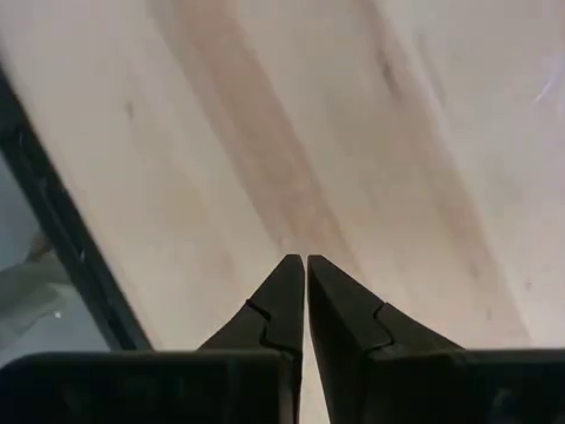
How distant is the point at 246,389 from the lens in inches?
1.37

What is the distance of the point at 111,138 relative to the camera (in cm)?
15.1

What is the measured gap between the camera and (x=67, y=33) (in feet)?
0.477

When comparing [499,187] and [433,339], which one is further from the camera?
[499,187]

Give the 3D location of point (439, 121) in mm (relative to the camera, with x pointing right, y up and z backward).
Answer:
(53, 30, -128)

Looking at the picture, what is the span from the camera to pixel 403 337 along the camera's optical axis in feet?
0.204

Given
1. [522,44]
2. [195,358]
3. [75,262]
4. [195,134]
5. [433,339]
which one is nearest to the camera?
[195,358]

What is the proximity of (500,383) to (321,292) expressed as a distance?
0.049 m

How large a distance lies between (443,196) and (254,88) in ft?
0.250

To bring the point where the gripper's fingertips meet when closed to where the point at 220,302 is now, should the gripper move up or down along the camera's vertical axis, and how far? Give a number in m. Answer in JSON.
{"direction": "down", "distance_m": 0.019}

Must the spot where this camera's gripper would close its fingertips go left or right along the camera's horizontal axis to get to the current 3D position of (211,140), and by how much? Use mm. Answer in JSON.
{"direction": "left", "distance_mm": 35}

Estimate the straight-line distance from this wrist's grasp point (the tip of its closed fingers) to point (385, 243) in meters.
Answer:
0.042

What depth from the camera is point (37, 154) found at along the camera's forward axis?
159 mm

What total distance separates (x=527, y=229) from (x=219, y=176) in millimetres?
110

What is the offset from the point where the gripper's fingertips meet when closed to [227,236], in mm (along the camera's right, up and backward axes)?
(-30, 9, -41)

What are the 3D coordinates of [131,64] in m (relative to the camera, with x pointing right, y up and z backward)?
(-0.057, 0.056, -0.143)

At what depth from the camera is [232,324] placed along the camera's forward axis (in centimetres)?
6.7

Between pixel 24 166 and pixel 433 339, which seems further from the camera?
pixel 24 166

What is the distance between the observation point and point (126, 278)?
163 mm

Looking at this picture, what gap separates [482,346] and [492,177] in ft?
0.205

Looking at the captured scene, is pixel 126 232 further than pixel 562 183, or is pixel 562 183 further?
pixel 126 232

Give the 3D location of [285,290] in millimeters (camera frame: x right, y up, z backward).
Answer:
(1, -17, -81)

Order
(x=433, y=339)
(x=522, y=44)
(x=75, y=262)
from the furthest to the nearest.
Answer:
(x=75, y=262) > (x=522, y=44) > (x=433, y=339)

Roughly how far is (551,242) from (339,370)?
10.1cm

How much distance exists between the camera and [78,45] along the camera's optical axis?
146 millimetres

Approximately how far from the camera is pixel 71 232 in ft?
0.536

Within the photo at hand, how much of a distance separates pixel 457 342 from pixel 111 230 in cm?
14.4
